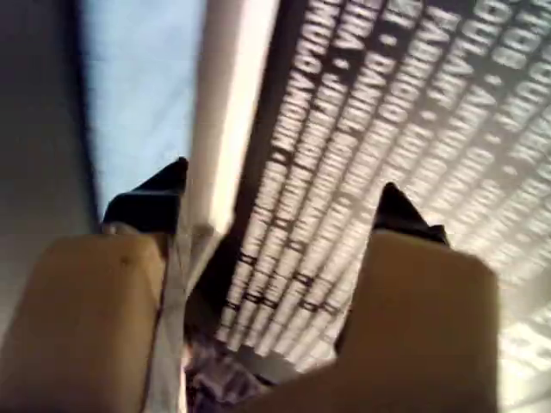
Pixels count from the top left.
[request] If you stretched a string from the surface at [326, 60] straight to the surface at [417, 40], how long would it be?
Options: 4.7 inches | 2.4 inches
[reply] 4.7 inches
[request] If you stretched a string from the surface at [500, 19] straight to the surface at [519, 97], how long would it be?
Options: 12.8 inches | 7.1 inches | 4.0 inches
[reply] 4.0 inches
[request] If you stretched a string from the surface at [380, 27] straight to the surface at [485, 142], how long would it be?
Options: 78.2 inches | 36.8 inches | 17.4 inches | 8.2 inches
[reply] 8.2 inches
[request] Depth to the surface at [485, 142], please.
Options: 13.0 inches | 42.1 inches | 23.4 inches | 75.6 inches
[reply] 23.4 inches
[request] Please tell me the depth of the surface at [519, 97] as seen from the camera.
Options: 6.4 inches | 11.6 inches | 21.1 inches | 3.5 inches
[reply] 21.1 inches
